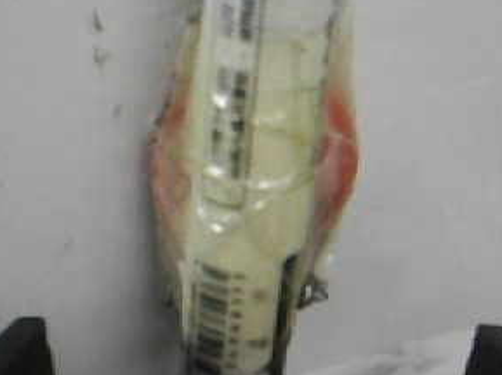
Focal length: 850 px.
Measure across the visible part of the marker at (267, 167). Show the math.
Physical span ≈ 2.8 cm
Edges: (153, 166), (355, 169)
Apparent span = sqrt((355 - 153)^2 + (169 - 166)^2) = 202 px
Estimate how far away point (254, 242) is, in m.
0.105
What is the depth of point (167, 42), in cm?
11.7
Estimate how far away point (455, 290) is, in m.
0.142
